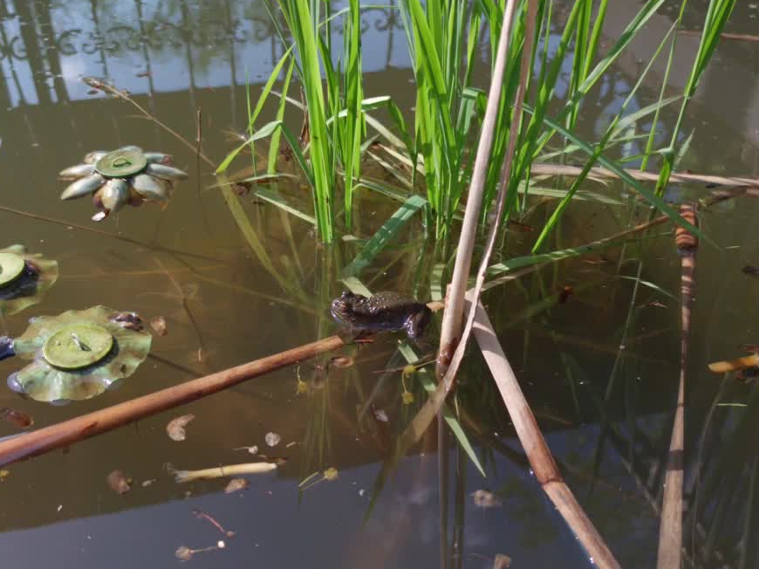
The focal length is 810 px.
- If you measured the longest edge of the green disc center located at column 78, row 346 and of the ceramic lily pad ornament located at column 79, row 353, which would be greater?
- The ceramic lily pad ornament.
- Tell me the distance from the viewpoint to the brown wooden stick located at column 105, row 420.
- 51.8 cm.
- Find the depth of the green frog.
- 60.2 cm.
